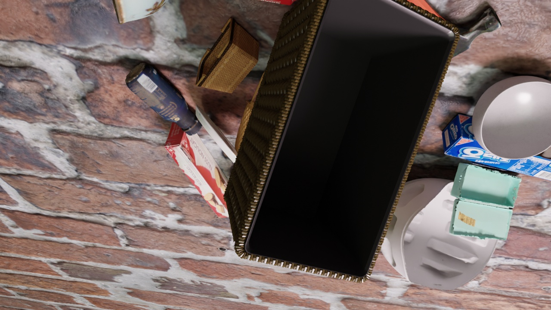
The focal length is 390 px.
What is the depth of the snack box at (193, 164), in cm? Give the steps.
Edge pixels: (168, 134), (228, 216)
Actual size ≈ 22.7 cm
Apparent size = √((228 - 168)² + (216 - 134)²) = 102 px
Distance = focal length · actual size / apparent size = 390 · 22.7 / 102 = 86.8 cm
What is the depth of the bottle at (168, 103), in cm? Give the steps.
Edge pixels: (132, 69), (199, 130)
Actual size ≈ 16.8 cm
Apparent size = √((199 - 132)² + (130 - 69)²) = 91 px
Distance = focal length · actual size / apparent size = 390 · 16.8 / 91 = 72.0 cm
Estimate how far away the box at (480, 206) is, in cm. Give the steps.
Edge pixels: (488, 169), (472, 236)
Actual size ≈ 13.4 cm
Apparent size = √((488 - 472)² + (236 - 169)²) = 69 px
Distance = focal length · actual size / apparent size = 390 · 13.4 / 69 = 75.7 cm
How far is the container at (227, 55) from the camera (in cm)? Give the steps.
Edge pixels: (241, 26), (198, 86)
Actual size ≈ 12.0 cm
Apparent size = √((241 - 198)² + (86 - 26)²) = 74 px
Distance = focal length · actual size / apparent size = 390 · 12.0 / 74 = 63.2 cm
